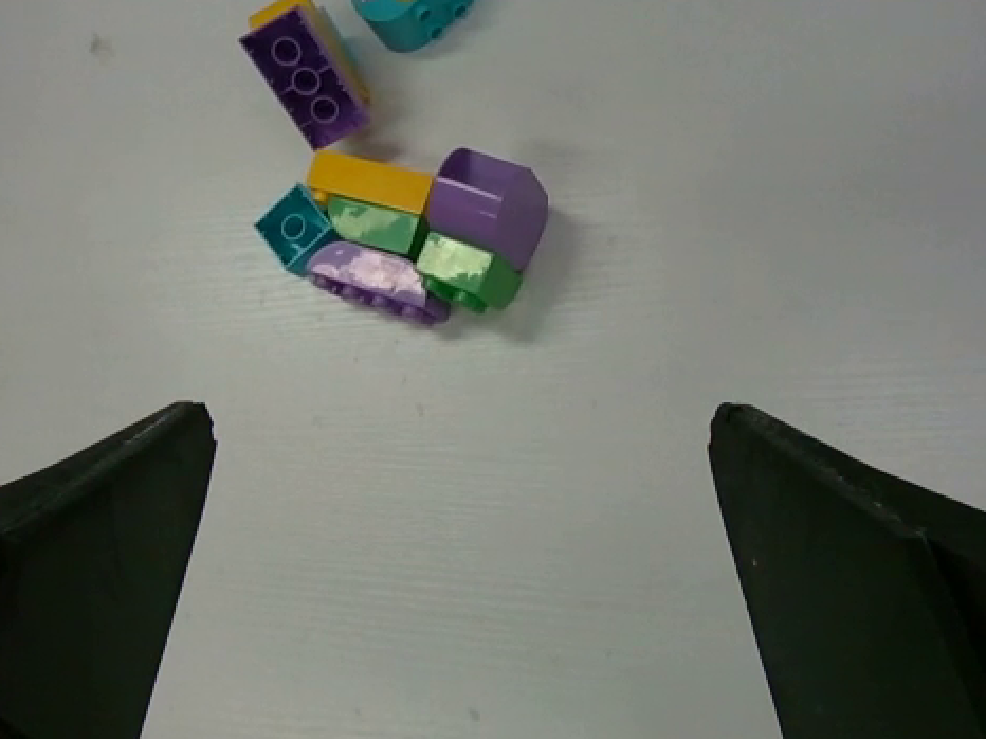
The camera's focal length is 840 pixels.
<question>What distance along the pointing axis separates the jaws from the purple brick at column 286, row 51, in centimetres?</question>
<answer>25.7 centimetres.</answer>
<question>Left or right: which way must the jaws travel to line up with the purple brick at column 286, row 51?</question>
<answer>Confirmed: left.</answer>
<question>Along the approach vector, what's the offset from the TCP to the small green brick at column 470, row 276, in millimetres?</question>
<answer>Roughly 151 millimetres ahead of the tips.</answer>
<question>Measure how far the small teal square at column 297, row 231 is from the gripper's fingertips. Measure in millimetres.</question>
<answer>280 millimetres in a straight line.</answer>
